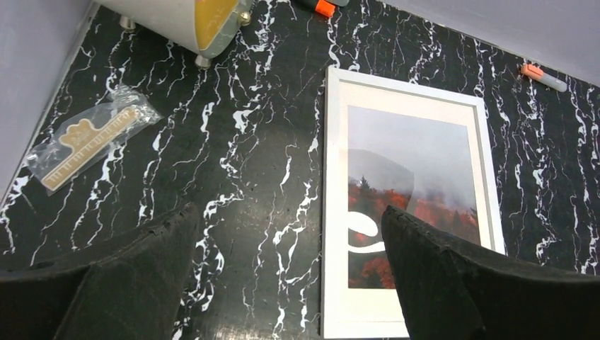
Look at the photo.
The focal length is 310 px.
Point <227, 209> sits 45 cm from the camera.
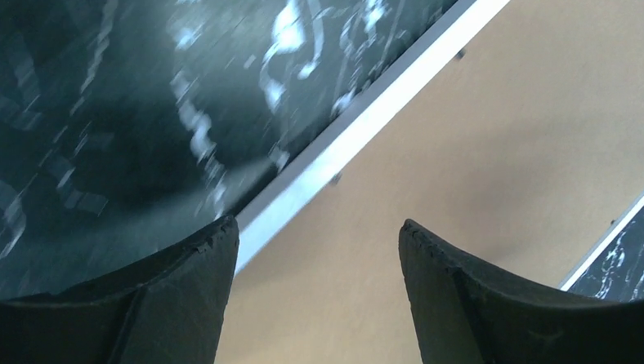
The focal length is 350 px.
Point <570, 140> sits 29 cm from the camera.
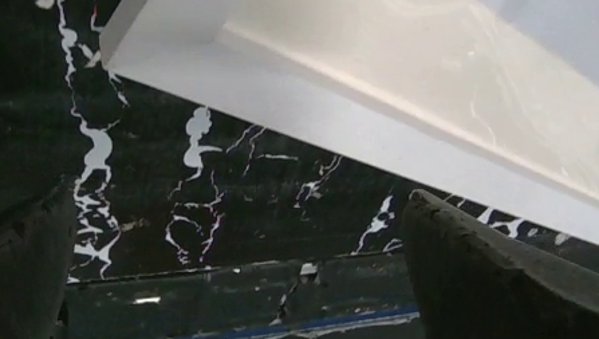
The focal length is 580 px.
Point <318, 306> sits 33 cm from the camera.
